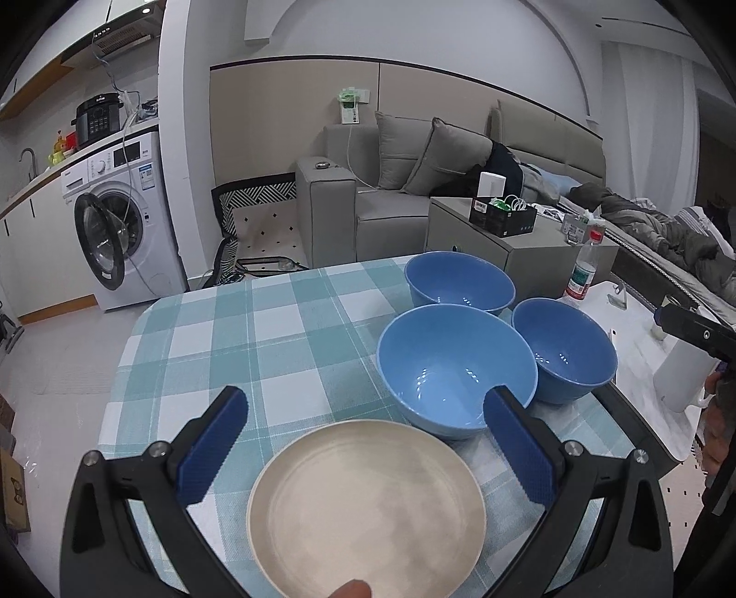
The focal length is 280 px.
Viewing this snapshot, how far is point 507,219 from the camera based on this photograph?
620 millimetres

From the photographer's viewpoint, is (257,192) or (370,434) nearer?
(370,434)

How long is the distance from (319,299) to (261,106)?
1.500 metres

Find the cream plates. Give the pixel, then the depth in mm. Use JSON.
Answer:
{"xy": [366, 506], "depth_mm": 211}

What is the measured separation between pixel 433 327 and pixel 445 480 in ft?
0.580

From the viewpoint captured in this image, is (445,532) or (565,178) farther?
(565,178)

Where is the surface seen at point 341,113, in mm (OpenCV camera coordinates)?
(-152, -1172, 1429)

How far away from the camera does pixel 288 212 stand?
5.670ft

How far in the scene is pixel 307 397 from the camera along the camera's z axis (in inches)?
12.86

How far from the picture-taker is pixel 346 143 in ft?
4.729

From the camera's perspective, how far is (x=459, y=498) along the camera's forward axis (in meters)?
0.204

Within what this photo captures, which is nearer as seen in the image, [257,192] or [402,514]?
[402,514]

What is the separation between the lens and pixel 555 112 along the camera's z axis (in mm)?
1718

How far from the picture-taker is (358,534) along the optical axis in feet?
0.614

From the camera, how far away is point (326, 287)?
521 millimetres

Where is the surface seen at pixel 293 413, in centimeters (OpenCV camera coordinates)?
(-8.4, 12.6, 30.5)

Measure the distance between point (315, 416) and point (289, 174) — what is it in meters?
1.639

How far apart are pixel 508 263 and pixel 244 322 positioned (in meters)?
0.604
